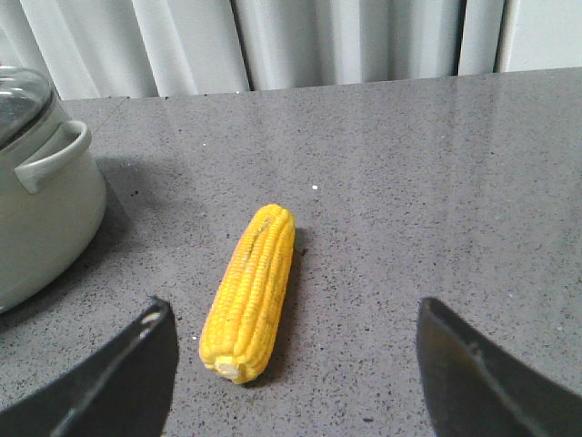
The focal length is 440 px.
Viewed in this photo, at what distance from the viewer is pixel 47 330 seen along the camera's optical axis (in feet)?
1.218

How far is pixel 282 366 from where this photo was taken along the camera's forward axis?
316 mm

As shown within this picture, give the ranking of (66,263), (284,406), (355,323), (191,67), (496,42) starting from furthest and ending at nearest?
(191,67) → (496,42) → (66,263) → (355,323) → (284,406)

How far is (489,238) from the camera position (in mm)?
383

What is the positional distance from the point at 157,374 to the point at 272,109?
0.554 metres

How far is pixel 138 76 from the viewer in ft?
2.349

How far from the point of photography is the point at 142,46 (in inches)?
27.45

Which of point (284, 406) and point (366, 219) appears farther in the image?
point (366, 219)

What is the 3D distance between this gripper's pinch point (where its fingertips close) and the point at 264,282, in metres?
0.203

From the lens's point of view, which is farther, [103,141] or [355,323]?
[103,141]

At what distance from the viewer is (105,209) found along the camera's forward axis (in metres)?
0.495

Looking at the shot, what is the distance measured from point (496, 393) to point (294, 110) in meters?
0.568

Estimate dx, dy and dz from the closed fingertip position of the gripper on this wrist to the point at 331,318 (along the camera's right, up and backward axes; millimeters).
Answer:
(28, -52, -225)

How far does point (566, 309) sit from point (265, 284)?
215mm

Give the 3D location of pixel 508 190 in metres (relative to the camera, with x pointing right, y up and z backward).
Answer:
(0.204, 0.017, -0.427)

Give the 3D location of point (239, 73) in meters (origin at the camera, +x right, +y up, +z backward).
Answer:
(-0.084, 0.208, -0.684)

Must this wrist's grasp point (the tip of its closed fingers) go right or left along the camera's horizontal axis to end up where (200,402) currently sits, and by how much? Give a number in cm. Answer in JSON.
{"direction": "left", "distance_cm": 6.4}

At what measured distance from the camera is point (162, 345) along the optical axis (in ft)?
0.342

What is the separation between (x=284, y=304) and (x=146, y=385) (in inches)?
10.47

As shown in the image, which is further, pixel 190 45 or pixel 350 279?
pixel 190 45

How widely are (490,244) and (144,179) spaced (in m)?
0.383

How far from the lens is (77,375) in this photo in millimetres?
81

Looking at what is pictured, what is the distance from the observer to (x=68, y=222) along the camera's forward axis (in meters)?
0.387

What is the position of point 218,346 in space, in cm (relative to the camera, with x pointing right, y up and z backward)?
(-4.8, -8.7, -28.2)

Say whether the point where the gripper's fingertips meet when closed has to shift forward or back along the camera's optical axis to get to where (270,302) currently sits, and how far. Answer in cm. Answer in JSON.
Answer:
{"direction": "forward", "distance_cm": 19.6}

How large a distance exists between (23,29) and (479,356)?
819 mm

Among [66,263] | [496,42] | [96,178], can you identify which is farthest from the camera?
[496,42]
